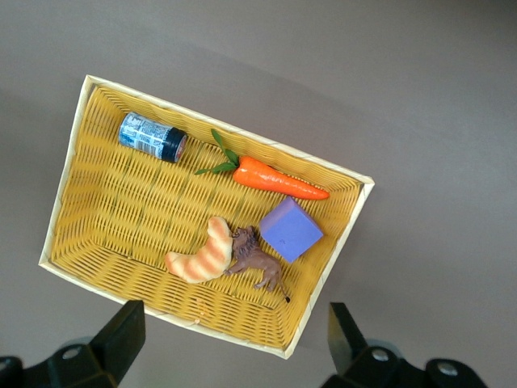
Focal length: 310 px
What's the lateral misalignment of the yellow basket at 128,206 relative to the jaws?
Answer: My estimate is 19.2 cm left.
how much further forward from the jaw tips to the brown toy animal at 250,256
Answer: 29.7 cm more.
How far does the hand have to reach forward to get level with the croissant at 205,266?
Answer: Around 29.4 cm to go.
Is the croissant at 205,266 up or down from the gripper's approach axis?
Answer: To aim directly at the croissant at 205,266, the end effector must shift, in its own frame, down.
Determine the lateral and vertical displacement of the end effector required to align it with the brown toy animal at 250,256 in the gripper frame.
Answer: The gripper should go 0.1 cm left and 6.6 cm down.
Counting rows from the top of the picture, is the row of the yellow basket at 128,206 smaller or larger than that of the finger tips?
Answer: The row number is smaller for the yellow basket at 128,206.
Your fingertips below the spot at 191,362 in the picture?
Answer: Nope.
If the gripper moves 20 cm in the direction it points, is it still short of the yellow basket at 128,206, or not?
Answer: yep
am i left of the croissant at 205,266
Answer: nope
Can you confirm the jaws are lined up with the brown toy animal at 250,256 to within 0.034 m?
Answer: nope
